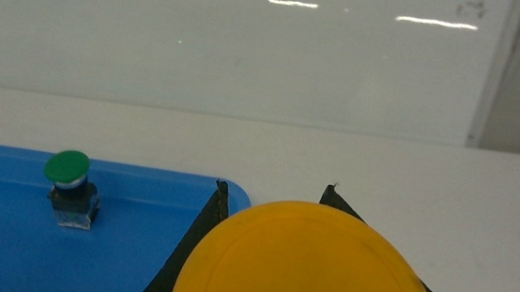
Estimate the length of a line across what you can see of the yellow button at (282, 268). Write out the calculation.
Physical span ≈ 4.1 cm
Opposite edges: (183, 268), (411, 268)
Span in pixels = 411 − 183 = 228 px
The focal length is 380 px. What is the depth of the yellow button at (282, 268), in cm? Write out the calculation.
Distance from the camera = focal length × physical span / span in pixels = 380 × 4.1 / 228 = 6.8 cm
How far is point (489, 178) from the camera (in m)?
0.504
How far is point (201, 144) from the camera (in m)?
0.491
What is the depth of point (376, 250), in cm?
6.9
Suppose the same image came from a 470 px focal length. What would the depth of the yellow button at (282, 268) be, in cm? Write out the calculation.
Distance from the camera = focal length × physical span / span in pixels = 470 × 4.1 / 228 = 8.5 cm
